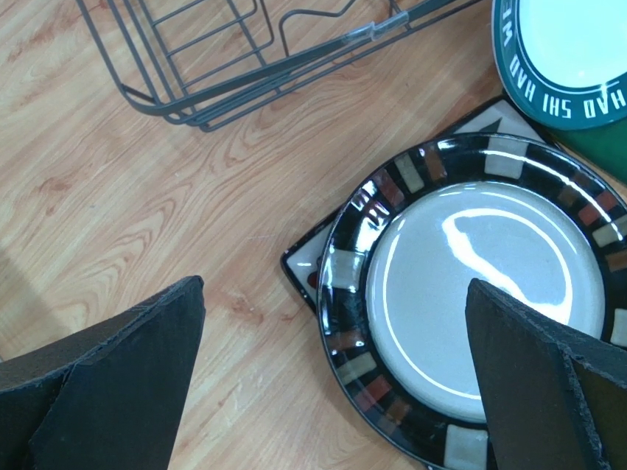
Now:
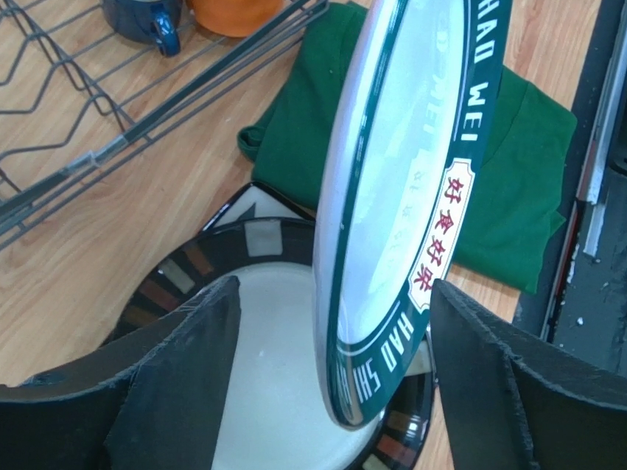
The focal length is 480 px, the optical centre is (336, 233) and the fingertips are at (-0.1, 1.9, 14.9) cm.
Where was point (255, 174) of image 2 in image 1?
[508, 88]
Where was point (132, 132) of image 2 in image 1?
[411, 12]
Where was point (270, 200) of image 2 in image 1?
[517, 118]
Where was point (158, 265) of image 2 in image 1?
[393, 158]
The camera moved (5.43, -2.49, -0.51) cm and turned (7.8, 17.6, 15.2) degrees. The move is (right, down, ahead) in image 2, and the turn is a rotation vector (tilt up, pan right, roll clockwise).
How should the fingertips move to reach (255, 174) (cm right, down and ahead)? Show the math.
In image 1: (508, 88)
Lens distortion: small
With the camera's turn undone = (508, 88) rotated by (-7.8, -17.6, -15.2) degrees = (321, 144)
Disparity in x = 321 − 255 = 66 px
Pixels from centre = 321 − 336 = -15 px
Depth = (focal length × move right − pixels from centre × move ahead) ÷ disparity = (480 × 5.43 − (-15) × (-0.51)) ÷ 66 = (2606.4 − 7.65) ÷ 66 = 2598.75 ÷ 66 = 39.4 cm
Right of the camera = (x − centre x) × depth ÷ focal length = (255 − 336) × 39.4 ÷ 480 = -6.6 cm
Down from the camera = (y − centre y) × depth ÷ focal length = (174 − 233) × 39.4 ÷ 480 = -4.8 cm
Offset = (right, down, depth) − fingertips = (-6.6, -4.8, 39.4) − (-0.1, 1.9, 14.9) = (-6.5, -6.7, 24.5) cm
If I closed now, would that point be between the fingertips? no
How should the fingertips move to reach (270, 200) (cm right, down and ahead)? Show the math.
In image 1: (517, 118)
Lens distortion: small
With the camera's turn undone = (517, 118) rotated by (-7.8, -17.6, -15.2) degrees = (336, 168)
Disparity in x = 336 − 270 = 66 px
Pixels from centre = 336 − 336 = 0 px
Depth = (focal length × move right − pixels from centre × move ahead) ÷ disparity = (480 × 5.43 − 0 × (-0.51)) ÷ 66 = (2606.4 − 0) ÷ 66 = 2606.4 ÷ 66 = 39.5 cm
Right of the camera = (x − centre x) × depth ÷ focal length = (270 − 336) × 39.5 ÷ 480 = -5.4 cm
Down from the camera = (y − centre y) × depth ÷ focal length = (200 − 233) × 39.5 ÷ 480 = -2.7 cm
Offset = (right, down, depth) − fingertips = (-5.4, -2.7, 39.5) − (-0.1, 1.9, 14.9) = (-5.3, -4.6, 24.6) cm
If I closed now, would that point be between the fingertips? no
